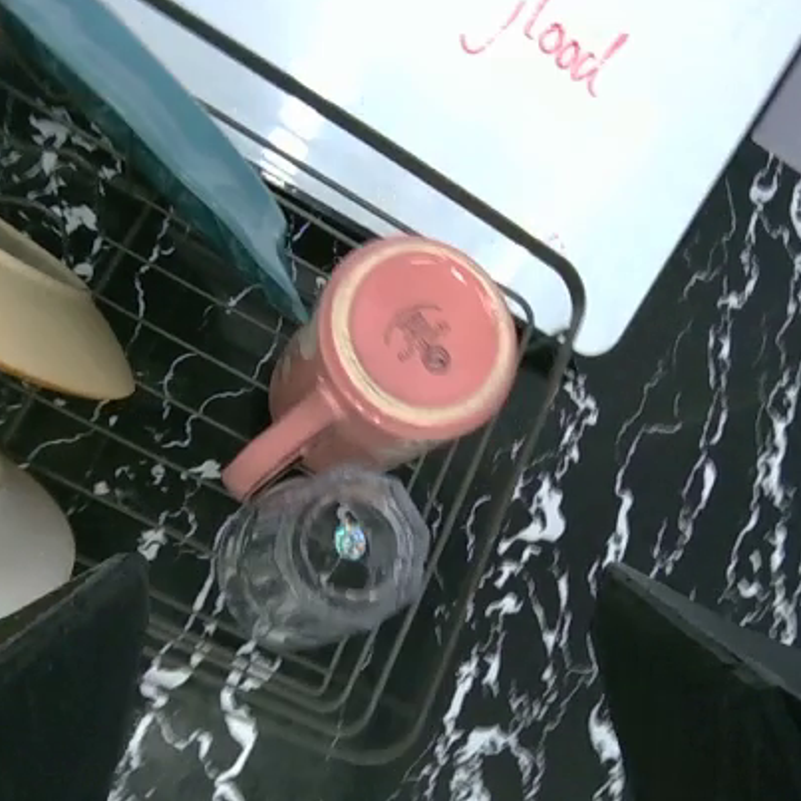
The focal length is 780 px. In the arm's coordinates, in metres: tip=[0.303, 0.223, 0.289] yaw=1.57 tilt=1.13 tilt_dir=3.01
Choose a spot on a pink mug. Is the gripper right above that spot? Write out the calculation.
Pink mug: pixel (412, 354)
Going straight down, the gripper lands at: (225, 637)
Offset right in the picture ≈ 0.056 m
Offset up in the picture ≈ 0.106 m
Picture right, in the arm's axes = (cos(yaw), sin(yaw)) = (cos(1.57), sin(1.57)) = (0.001, 1.000)
Picture up, in the arm's axes = (-sin(yaw), cos(yaw)) = (-1.000, 0.001)
Move = offset right × picture right + offset up × picture up = 0.056 × (0.001, 1.000) + 0.106 × (-1.000, 0.001) = (-0.106, 0.056) m
Target = tip + move = (0.303, 0.223) + (-0.106, 0.056) = (0.197, 0.279) m
Length of the move = √((-0.106)² + 0.056²) = 0.120 m
Lined up (within 0.02 m)? 0.120 ≥ 0.02, so no
